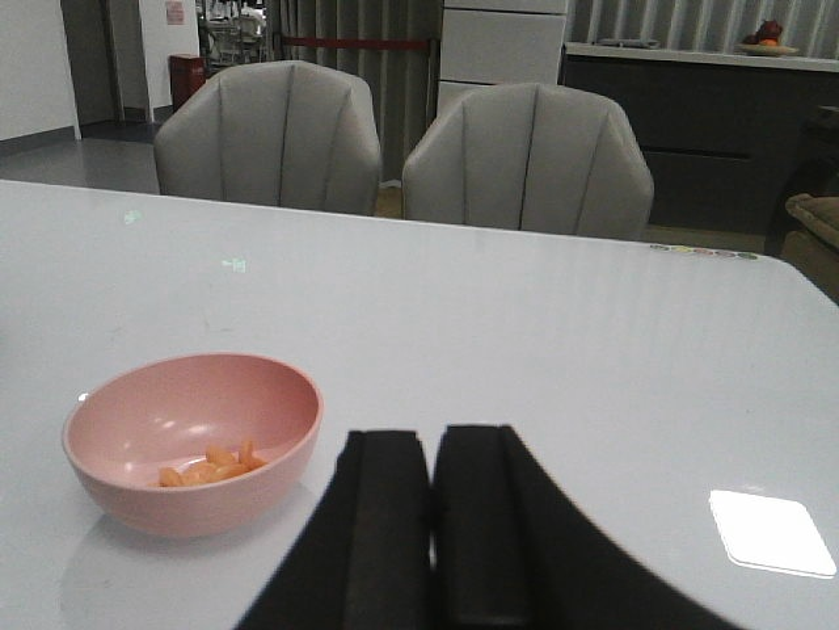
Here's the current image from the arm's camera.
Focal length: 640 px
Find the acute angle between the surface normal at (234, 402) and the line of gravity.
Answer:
61°
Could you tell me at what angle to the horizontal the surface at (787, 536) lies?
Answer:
1°
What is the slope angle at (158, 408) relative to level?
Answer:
62°
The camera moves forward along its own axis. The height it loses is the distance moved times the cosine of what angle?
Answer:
65°
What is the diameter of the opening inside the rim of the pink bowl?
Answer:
12.5 centimetres
